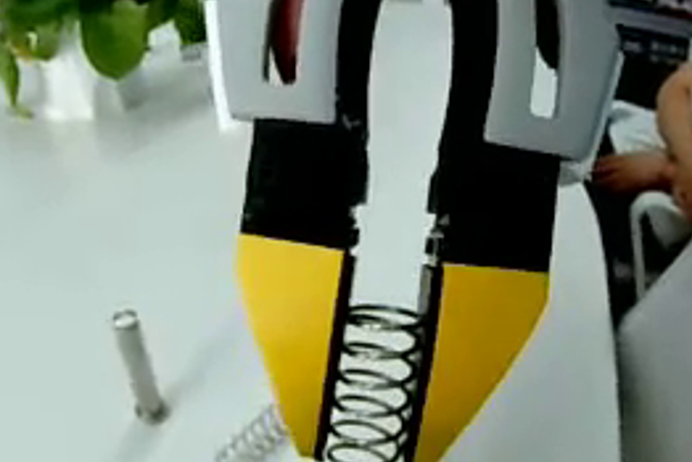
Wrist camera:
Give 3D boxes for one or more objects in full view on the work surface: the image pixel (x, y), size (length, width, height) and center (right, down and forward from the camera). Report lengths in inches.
silver metal bolt: [149, 402]; [0.5, 0.4, 2.2]; [-3.5, 2.4, 8.9] in

